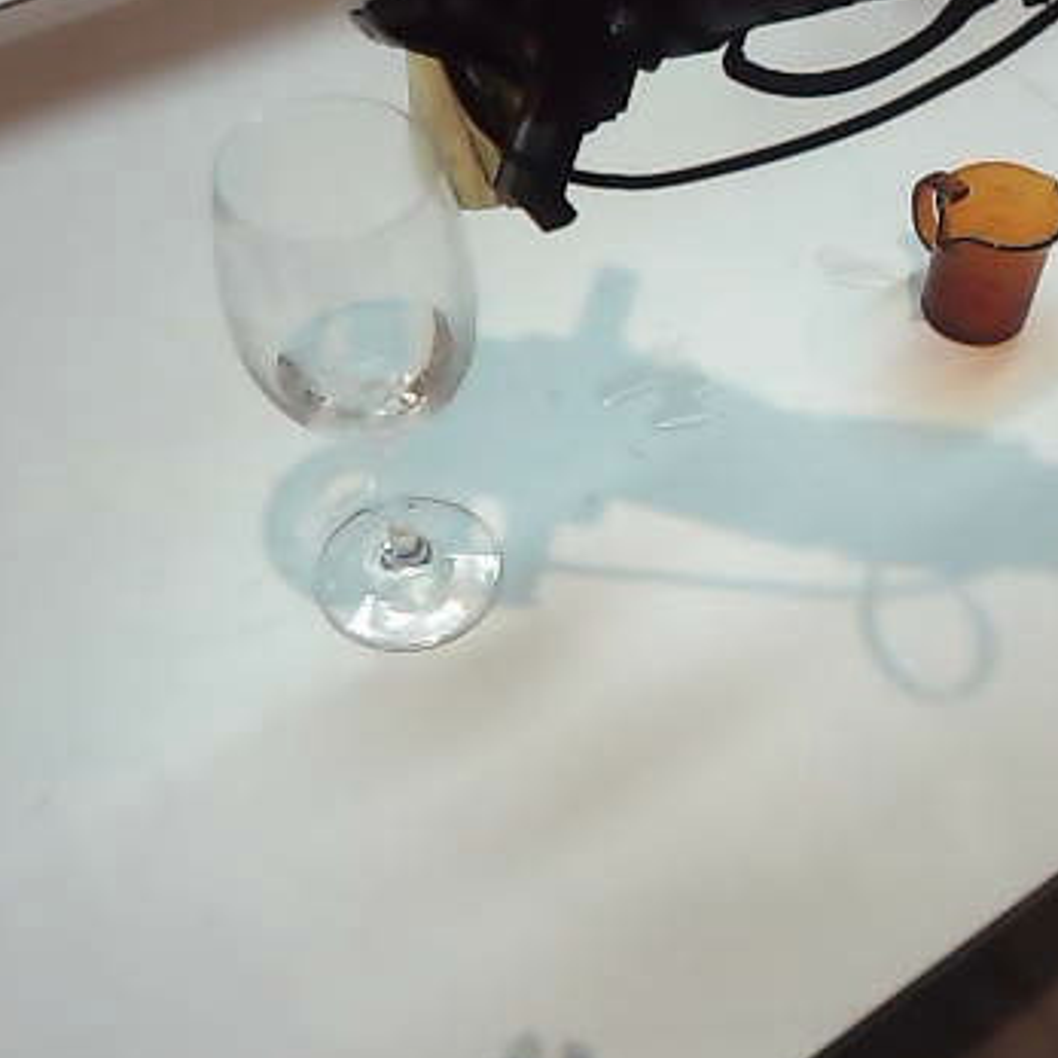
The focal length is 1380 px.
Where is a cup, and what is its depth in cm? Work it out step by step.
Position in the image: (989, 218)
Edges: (990, 163), (990, 343)
Size in the image = 343 − 163 = 180 px
Real size ≈ 8.0 cm
Depth = focal length × real size ÷ size in the image = 1380 × 8.0 ÷ 180 = 61.3 cm
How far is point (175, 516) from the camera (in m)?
0.574
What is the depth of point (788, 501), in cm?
59.0
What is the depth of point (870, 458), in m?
0.605
